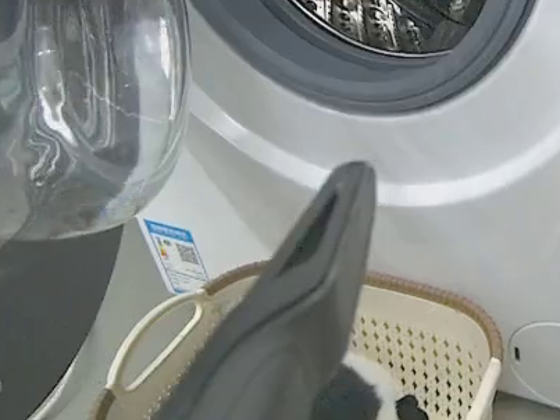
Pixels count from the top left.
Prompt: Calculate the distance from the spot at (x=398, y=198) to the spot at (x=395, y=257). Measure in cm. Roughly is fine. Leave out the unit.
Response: 7

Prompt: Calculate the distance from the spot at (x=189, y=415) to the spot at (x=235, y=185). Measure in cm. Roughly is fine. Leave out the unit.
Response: 62

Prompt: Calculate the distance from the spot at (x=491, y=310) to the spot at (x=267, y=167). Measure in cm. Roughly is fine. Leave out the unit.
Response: 24

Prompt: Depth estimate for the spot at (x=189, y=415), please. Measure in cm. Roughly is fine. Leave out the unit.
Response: 8

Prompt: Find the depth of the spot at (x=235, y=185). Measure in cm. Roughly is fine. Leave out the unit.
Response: 69

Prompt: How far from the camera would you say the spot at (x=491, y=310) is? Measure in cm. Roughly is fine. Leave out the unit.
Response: 58

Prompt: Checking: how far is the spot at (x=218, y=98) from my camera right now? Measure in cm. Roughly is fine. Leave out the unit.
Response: 66

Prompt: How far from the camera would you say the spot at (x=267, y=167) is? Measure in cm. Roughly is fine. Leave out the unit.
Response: 65

